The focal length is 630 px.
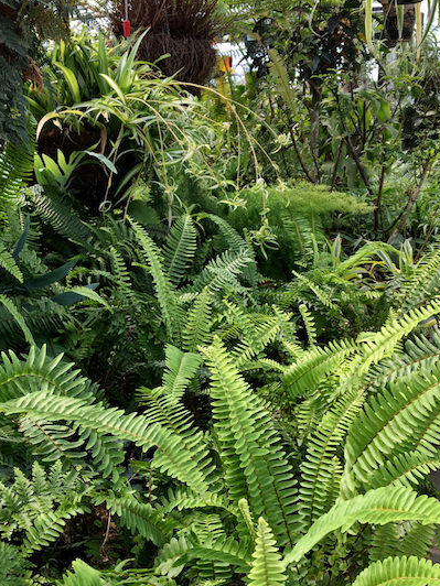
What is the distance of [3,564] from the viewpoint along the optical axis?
2.72 ft

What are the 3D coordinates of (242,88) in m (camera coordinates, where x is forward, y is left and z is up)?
(3.66, -0.12, 1.16)

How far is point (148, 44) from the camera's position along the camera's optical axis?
268 centimetres

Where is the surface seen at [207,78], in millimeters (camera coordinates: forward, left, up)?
(2854, 57, 947)

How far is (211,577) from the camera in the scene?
2.88 ft

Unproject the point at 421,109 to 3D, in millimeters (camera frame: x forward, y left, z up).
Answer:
(5109, -1569, 1424)

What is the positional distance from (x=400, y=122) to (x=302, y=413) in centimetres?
275

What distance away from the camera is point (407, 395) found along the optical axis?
973 millimetres

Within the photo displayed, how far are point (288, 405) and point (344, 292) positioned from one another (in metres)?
0.61

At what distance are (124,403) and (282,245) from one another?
1106 mm

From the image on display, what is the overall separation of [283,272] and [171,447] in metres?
1.45

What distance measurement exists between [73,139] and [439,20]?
1824mm

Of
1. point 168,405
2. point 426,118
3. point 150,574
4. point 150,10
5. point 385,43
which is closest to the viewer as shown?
point 150,574

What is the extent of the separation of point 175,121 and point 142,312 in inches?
31.4

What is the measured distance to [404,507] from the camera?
0.74 meters

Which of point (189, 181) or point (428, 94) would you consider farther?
point (428, 94)

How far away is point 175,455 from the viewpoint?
94 centimetres

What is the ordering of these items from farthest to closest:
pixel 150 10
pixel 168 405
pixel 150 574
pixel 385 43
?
pixel 385 43, pixel 150 10, pixel 168 405, pixel 150 574

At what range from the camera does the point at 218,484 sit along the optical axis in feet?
3.43

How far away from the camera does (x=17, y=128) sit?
1318 millimetres

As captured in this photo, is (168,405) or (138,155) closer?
(168,405)

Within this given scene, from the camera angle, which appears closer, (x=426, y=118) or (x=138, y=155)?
(x=138, y=155)

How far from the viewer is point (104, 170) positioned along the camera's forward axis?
198 centimetres
